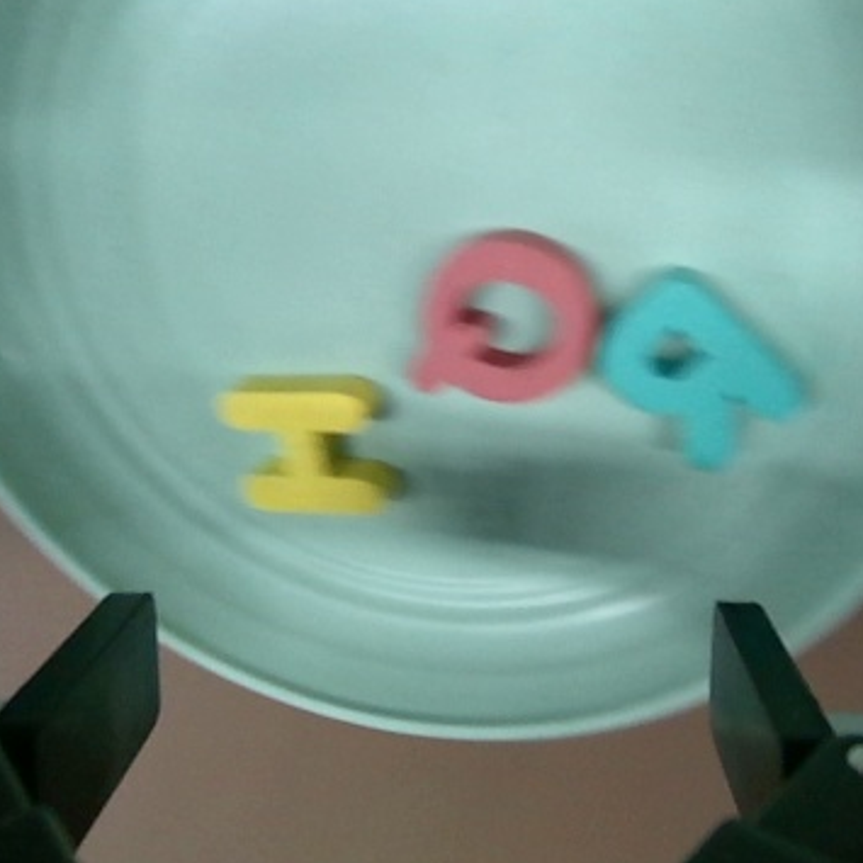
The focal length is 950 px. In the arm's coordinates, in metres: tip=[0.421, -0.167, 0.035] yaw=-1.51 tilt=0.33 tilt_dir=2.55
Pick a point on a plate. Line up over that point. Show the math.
Plate: pixel (263, 1)
Spot straight below the gripper: (484, 522)
Error right in the picture ≈ -0.038 m
Error up in the picture ≈ 0.107 m
Picture right, in the arm's axes = (cos(yaw), sin(yaw)) = (cos(-1.51), sin(-1.51)) = (0.061, -0.998)
Picture up, in the arm's axes = (-sin(yaw), cos(yaw)) = (0.998, 0.061)
Move = error right × picture right + error up × picture up = -0.038 × (0.061, -0.998) + 0.107 × (0.998, 0.061) = (0.104, 0.044) m
Goal = tip + move = (0.421, -0.167) + (0.104, 0.044) = (0.525, -0.123) m
Length of the move = √(0.104² + 0.044²) = 0.113 m
Lined up before the move (within 0.02 m)? 0.113 ≥ 0.02, so no
